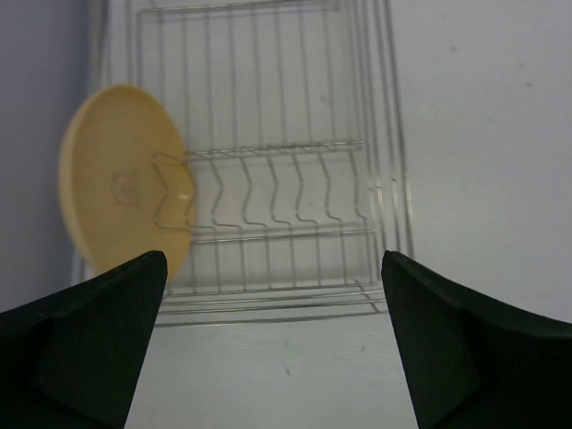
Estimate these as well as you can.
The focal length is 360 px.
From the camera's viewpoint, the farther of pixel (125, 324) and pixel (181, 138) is pixel (181, 138).
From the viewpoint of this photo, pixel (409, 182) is 45.4 centimetres away.
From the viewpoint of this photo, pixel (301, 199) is 45.6 centimetres away.
